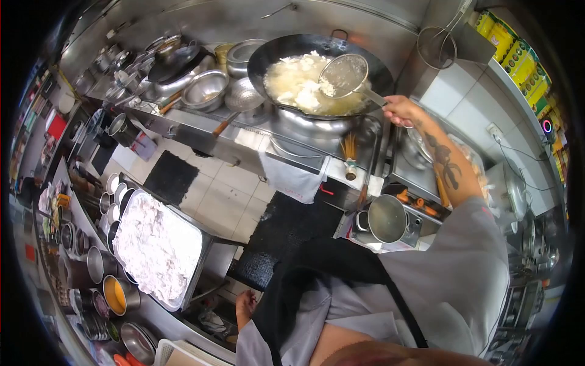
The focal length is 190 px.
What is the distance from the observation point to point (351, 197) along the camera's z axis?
4.845 ft

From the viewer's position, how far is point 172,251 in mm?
539

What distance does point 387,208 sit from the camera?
99.8cm

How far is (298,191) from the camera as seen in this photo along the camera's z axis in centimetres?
109.7

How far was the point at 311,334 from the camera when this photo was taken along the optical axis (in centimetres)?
17.2

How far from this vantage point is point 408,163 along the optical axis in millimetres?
798

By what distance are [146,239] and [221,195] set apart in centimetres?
108.0

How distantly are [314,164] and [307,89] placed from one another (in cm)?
32.9

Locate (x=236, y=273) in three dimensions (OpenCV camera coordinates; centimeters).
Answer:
(-45.7, 68.5, 131.3)

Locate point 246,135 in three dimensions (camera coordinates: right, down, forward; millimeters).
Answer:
(-227, -243, 853)

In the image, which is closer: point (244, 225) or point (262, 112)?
point (262, 112)

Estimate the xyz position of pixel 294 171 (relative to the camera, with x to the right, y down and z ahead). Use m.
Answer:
(0.002, -0.070, 0.899)

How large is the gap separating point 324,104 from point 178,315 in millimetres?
1106

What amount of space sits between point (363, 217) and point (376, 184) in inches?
9.79

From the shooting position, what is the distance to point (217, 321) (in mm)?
712

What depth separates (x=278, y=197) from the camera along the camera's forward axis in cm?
158.2

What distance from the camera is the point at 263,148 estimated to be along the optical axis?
0.83m

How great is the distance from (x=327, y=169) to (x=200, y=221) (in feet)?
4.04

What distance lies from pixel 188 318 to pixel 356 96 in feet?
4.63
